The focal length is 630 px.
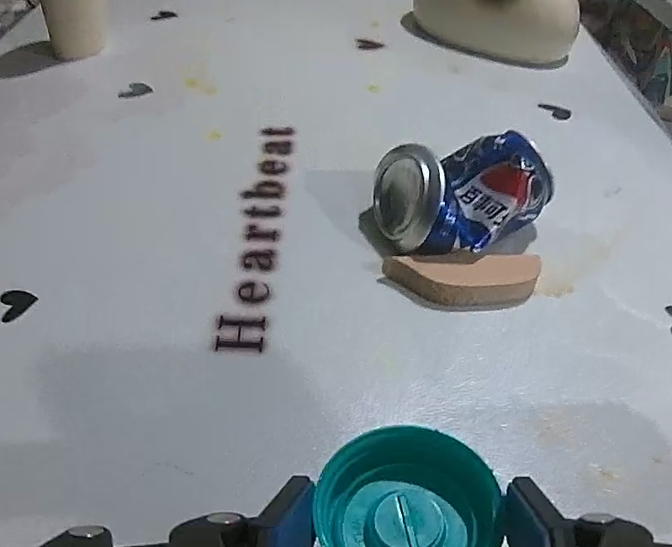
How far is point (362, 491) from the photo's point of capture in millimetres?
147

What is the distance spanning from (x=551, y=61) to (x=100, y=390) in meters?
0.537

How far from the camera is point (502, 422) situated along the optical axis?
0.282m

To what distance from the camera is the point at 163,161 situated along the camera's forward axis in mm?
428

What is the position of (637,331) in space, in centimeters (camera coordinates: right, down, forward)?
(17.3, 3.1, 33.0)

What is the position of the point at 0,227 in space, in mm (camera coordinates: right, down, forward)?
(-222, -35, 372)

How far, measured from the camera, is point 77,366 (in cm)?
29.4

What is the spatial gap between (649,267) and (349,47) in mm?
361

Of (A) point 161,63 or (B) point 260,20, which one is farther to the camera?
(B) point 260,20

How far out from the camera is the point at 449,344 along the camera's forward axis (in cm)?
31.6

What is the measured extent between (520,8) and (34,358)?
51.6 cm

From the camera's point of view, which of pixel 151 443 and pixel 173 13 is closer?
pixel 151 443

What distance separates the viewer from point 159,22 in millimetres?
630

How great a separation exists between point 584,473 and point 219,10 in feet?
1.990

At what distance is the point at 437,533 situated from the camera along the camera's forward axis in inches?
5.26

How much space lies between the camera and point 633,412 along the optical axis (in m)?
0.287

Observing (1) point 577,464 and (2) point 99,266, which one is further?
(2) point 99,266

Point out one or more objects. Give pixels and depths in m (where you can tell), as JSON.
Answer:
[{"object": "teal bottle cap", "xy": [409, 515], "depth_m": 0.137}, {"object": "cream cup", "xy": [72, 0], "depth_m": 0.515}, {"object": "crushed blue soda can", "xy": [464, 193]}, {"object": "cat-shaped ceramic dish", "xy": [497, 0], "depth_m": 0.559}, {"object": "pink heart-shaped coaster", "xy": [464, 278], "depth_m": 0.332}, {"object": "white table", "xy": [77, 236], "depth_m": 0.366}]
